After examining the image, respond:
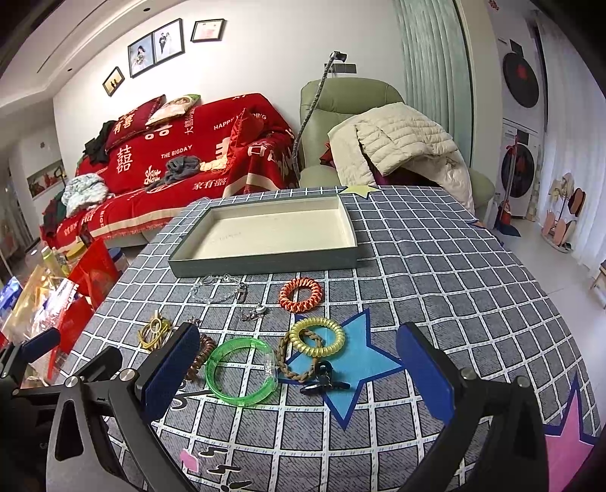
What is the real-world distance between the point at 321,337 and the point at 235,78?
6.830 ft

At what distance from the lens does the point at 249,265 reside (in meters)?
0.33

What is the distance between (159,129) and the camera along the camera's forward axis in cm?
148.9

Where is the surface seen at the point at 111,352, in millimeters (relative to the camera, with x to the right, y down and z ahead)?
(-127, 64, 113)

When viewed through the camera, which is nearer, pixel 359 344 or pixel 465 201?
pixel 359 344

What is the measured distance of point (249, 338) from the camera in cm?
23.8

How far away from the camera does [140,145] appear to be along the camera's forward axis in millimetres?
1537

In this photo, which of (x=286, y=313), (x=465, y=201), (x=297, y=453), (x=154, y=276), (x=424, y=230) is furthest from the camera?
(x=465, y=201)

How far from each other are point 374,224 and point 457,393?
1.299 feet

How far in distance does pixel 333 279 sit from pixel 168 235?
395 mm

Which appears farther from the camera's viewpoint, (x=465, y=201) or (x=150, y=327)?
(x=465, y=201)

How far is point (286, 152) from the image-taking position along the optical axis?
137.2cm

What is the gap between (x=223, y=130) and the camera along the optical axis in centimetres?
149.2

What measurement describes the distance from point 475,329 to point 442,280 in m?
0.09

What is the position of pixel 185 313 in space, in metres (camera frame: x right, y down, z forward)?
(-0.149, 0.073, 0.284)

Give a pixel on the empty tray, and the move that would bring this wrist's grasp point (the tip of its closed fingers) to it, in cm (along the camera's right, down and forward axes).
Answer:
(265,261), offset (-4.4, -3.3, 19.1)

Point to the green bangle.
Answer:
(242, 372)

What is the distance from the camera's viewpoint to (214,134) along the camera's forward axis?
150.3cm

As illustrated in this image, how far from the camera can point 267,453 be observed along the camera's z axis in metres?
0.14
